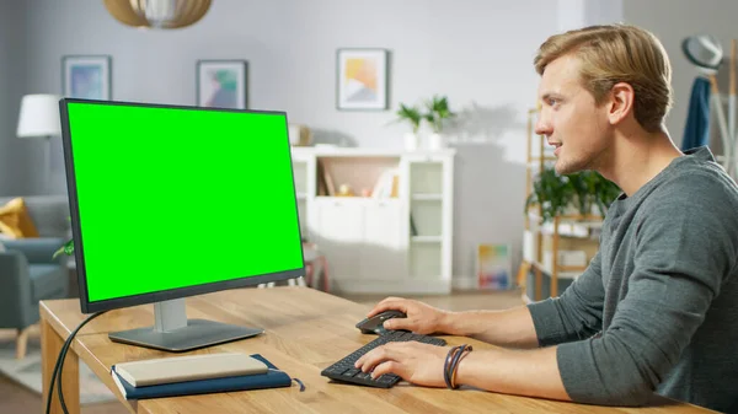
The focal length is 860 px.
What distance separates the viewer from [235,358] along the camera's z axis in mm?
1363

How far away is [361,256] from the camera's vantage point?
283 inches

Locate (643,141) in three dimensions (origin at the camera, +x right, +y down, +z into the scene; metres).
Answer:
(0.44, -0.10, 1.38)

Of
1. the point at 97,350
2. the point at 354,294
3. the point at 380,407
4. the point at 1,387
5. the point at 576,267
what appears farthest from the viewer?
the point at 354,294

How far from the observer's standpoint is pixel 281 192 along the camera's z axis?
1.78m

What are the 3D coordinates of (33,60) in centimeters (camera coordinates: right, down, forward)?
(-296, -129, 761)

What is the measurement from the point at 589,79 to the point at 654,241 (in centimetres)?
28

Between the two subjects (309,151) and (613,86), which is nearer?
(613,86)

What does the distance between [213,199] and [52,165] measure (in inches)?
258

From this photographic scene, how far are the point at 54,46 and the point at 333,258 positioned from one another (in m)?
3.13

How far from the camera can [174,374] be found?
1268 millimetres

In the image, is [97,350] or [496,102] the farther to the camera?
[496,102]

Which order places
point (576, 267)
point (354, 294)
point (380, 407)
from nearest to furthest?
point (380, 407)
point (576, 267)
point (354, 294)

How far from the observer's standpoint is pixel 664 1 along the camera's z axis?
5.54 meters

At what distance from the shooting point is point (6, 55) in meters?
7.52

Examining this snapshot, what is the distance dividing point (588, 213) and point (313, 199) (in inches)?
99.4

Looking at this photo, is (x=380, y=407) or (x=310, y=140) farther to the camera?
(x=310, y=140)

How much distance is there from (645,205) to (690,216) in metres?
0.10

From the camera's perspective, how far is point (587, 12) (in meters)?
6.36

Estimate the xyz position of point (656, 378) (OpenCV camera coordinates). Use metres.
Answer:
(0.39, 0.23, 1.17)

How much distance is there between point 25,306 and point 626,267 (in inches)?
161

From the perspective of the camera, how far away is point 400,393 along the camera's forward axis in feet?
4.08

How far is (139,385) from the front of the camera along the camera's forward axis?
4.07 feet
